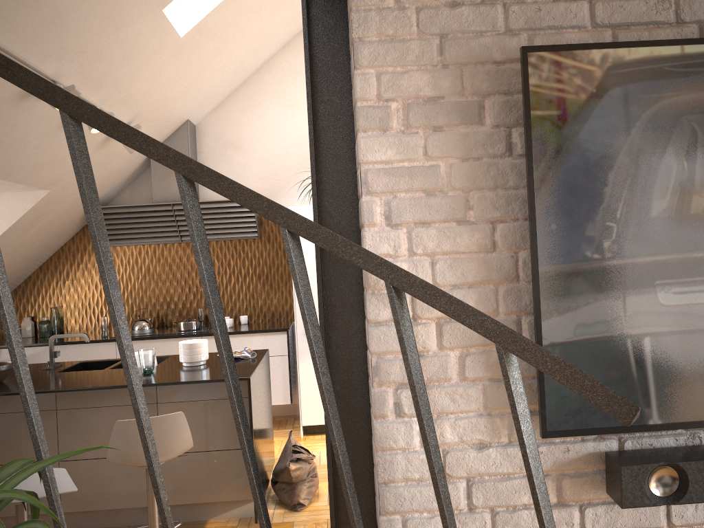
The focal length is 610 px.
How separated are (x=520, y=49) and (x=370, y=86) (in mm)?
333

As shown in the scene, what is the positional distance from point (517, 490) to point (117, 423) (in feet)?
6.77

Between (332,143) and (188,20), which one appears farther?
(188,20)

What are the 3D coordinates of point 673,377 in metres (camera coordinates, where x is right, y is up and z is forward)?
(0.69, -0.30, 1.31)

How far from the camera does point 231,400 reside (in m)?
1.29

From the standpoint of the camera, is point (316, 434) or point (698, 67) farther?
point (316, 434)

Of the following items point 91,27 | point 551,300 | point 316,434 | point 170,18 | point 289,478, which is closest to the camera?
point 551,300

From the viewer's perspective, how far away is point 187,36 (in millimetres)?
4388

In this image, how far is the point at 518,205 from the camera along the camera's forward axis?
138 cm

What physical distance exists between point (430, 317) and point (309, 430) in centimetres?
428

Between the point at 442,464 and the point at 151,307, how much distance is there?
17.2 feet

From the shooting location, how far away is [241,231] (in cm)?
594

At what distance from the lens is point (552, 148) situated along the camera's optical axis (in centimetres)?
130

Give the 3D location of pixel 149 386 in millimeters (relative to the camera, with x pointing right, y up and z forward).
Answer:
(-1115, -818, 3353)

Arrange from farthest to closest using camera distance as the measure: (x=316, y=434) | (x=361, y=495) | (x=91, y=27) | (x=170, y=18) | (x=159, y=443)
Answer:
(x=316, y=434)
(x=170, y=18)
(x=91, y=27)
(x=159, y=443)
(x=361, y=495)

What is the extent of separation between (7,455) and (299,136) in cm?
371

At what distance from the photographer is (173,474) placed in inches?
145

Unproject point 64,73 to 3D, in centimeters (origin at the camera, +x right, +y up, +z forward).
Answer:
(-170, 97, 361)

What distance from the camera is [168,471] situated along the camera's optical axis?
12.1 feet

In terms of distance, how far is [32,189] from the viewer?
15.3ft

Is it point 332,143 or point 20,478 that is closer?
point 20,478

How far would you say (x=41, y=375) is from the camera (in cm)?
382

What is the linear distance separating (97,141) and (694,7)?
14.1 feet
